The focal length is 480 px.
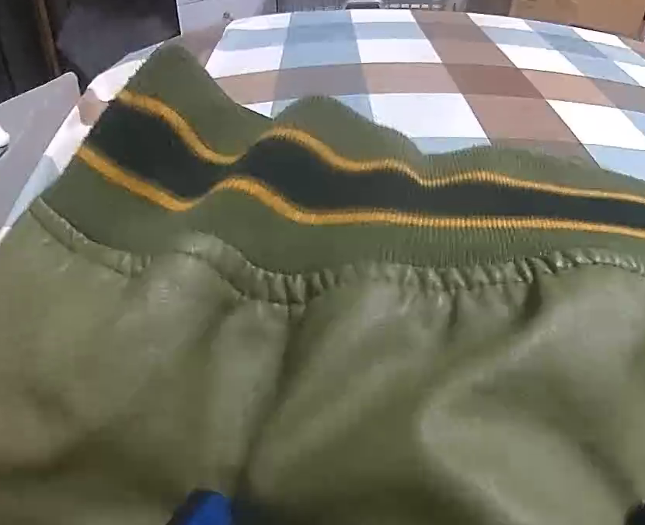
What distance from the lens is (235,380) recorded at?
0.389 feet

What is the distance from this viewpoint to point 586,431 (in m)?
0.10

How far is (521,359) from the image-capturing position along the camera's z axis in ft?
0.35

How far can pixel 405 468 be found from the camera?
0.09 metres

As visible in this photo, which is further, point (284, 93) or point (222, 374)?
point (284, 93)

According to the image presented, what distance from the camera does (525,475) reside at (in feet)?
0.28

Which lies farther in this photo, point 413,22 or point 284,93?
point 413,22

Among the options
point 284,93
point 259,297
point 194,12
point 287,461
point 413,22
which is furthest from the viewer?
point 194,12

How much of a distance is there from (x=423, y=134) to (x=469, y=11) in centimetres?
134.1

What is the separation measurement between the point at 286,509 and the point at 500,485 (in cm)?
4.7

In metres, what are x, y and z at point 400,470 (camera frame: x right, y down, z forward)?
(0.015, 0.042, 0.089)

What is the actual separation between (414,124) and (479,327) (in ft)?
0.66

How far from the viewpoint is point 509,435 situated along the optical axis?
9.5 centimetres

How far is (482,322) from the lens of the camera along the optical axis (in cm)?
11.9

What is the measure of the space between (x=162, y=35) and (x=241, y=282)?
1788 millimetres

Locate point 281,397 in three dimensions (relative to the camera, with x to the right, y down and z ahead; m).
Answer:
(-0.010, 0.032, 0.112)

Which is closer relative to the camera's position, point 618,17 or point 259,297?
point 259,297

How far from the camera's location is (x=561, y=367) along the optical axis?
105 millimetres

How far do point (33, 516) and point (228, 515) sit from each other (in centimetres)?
5.6

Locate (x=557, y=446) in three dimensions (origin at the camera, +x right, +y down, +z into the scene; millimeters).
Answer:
(53, 41, 93)

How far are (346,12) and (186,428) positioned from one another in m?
0.48

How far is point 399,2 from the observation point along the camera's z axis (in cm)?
121.5

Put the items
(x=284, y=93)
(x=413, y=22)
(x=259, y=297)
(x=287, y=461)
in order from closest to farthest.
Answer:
1. (x=287, y=461)
2. (x=259, y=297)
3. (x=284, y=93)
4. (x=413, y=22)
